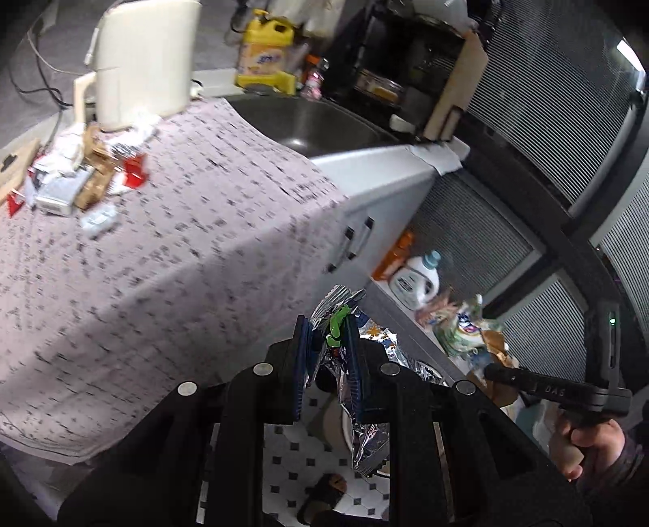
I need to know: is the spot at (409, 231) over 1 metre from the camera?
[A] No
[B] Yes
A
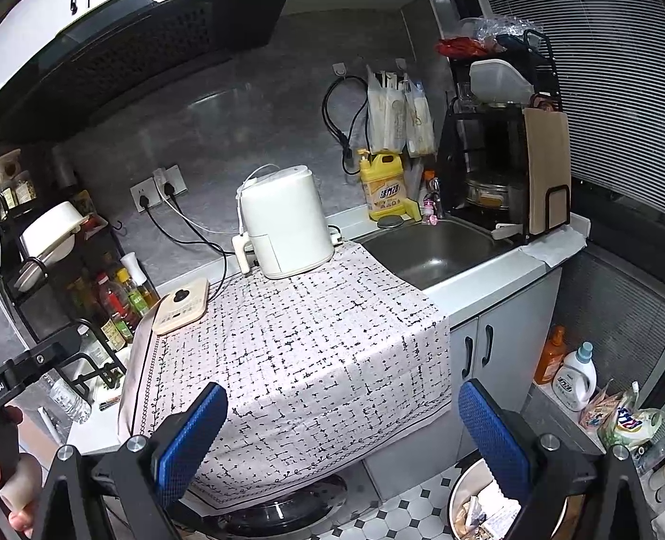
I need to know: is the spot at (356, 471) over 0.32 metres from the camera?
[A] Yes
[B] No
A
